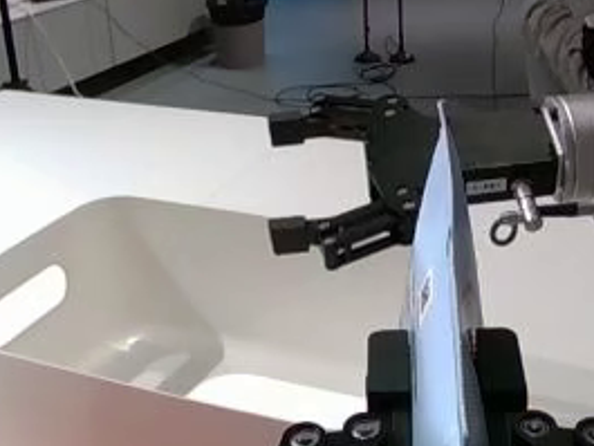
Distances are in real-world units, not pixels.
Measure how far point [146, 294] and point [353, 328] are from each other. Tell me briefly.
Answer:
Point [146, 294] and point [353, 328] sit about 0.17 m from each other.
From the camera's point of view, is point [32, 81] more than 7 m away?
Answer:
No.
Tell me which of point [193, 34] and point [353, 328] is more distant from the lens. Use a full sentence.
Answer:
Between point [193, 34] and point [353, 328], the more distant from the lens is point [193, 34].
